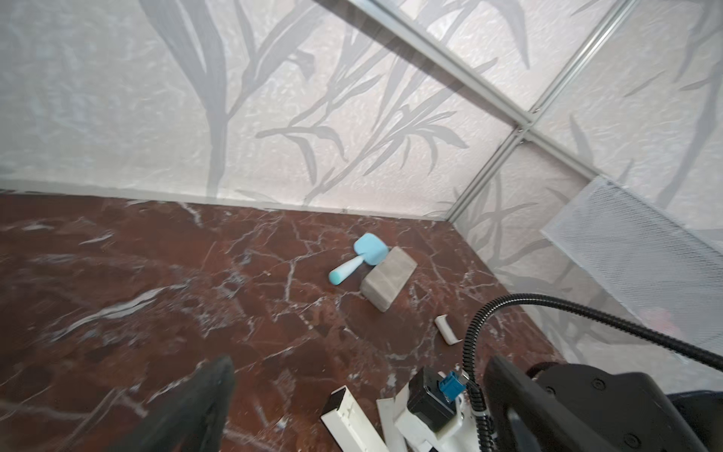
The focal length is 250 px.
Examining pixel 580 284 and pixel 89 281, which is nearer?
pixel 89 281

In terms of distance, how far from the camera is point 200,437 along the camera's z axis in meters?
0.080

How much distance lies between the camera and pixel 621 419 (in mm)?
141

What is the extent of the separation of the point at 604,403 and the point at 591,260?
2.257ft

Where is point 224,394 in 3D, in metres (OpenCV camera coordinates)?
(-0.048, 0.056, 0.089)

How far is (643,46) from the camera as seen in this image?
0.618 m

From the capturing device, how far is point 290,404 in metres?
0.314

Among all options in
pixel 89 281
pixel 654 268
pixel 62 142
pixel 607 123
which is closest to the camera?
pixel 89 281

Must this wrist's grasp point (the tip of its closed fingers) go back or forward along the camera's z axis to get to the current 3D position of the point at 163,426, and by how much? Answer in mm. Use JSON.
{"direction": "back", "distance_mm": 31}

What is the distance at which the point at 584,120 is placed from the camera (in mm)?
700

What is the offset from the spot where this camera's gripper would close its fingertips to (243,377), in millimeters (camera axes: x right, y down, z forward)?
(-142, 123, 216)

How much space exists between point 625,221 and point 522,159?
0.301 meters

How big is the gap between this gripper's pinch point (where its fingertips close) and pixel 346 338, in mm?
341

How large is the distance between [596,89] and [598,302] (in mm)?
534

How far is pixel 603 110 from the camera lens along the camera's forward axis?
2.197 ft

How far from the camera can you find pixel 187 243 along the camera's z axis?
399 millimetres

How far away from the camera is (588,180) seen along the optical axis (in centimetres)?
68.8

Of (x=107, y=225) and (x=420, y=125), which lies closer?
(x=107, y=225)

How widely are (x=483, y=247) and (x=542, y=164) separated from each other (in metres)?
0.304

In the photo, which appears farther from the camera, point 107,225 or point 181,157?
point 181,157

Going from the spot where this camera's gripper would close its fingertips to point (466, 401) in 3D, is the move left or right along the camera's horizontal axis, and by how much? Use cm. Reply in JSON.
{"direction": "right", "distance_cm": 8.9}

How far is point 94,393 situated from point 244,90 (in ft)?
1.332

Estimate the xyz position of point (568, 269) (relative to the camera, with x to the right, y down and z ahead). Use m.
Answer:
(0.592, 0.118, 0.721)

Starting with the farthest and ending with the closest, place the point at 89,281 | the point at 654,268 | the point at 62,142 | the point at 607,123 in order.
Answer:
the point at 607,123 → the point at 654,268 → the point at 62,142 → the point at 89,281

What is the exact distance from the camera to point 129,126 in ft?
1.252

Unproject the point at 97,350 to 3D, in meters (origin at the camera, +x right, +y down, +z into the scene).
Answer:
(-0.276, 0.124, 0.266)

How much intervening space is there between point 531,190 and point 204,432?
94.3cm
